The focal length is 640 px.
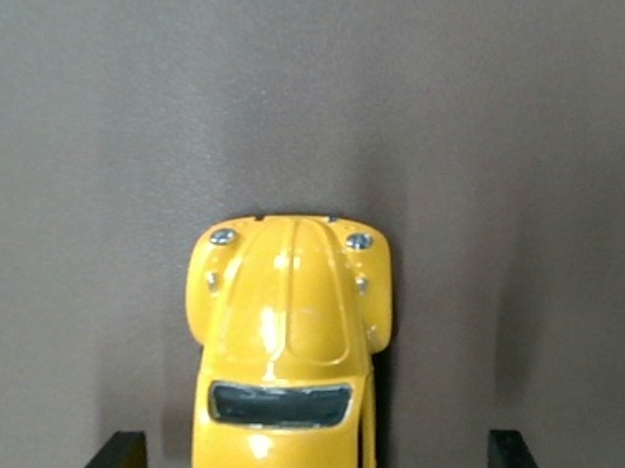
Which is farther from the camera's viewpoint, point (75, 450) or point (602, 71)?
point (75, 450)

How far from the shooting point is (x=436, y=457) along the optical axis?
0.536 feet

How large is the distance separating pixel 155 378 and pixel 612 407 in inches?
4.59

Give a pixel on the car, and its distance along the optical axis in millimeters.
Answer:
[289, 381], 132 millimeters

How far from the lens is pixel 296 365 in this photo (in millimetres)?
132

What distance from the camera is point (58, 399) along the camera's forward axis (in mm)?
172

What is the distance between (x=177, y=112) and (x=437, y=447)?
10.8 centimetres

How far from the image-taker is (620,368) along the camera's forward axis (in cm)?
15.7

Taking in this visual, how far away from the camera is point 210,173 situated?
0.164m

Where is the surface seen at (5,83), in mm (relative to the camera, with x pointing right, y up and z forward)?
(-78, 39, 167)

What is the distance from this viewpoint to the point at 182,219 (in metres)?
0.165

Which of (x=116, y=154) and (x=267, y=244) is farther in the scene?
(x=116, y=154)

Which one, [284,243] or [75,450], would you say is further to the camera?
[75,450]

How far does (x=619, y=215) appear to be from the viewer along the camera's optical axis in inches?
6.06

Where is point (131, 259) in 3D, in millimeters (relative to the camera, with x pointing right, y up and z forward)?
(-46, -6, 167)

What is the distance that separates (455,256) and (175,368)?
3.04 inches

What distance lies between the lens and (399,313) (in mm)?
161

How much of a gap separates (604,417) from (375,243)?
7.6cm
